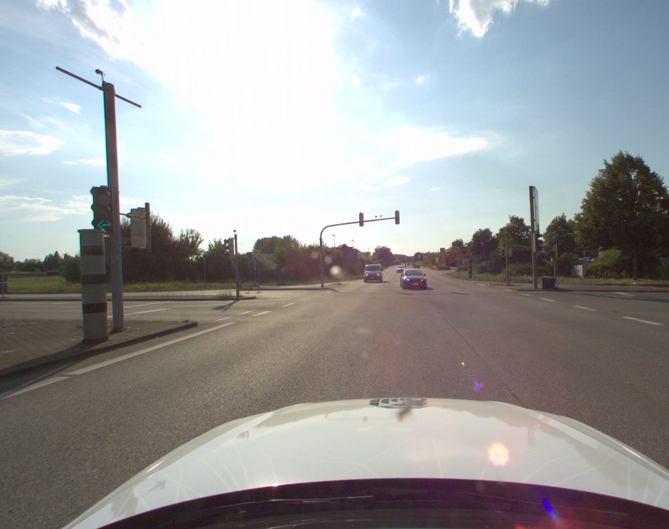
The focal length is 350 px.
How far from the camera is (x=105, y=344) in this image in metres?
8.12

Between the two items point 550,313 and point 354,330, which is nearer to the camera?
point 354,330

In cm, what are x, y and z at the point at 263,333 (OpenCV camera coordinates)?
(-167, 169, 920)

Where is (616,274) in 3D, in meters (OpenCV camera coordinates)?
(25.71, 0.88, 28.24)

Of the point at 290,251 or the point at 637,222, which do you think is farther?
the point at 290,251

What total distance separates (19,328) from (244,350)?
8132mm

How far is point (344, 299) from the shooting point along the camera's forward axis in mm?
17920

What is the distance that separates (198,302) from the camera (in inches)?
787

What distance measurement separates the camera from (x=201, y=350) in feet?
24.8

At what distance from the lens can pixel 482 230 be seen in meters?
65.4

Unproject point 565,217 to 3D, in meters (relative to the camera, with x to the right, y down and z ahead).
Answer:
(33.19, -6.69, 45.67)

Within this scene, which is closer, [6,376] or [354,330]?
[6,376]

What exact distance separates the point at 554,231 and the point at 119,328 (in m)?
53.6

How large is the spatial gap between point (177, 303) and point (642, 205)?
1205 inches

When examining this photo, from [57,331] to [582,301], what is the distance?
17.6 m

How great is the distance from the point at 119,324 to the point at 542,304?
1396 cm

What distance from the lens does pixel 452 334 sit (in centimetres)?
777

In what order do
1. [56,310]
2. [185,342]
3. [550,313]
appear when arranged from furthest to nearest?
[56,310]
[550,313]
[185,342]

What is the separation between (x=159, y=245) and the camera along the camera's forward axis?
166ft

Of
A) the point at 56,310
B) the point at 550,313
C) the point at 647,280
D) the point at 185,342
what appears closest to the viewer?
the point at 185,342

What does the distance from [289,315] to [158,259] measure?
40377 mm

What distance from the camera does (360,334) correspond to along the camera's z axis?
8330mm

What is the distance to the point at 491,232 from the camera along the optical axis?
2557 inches
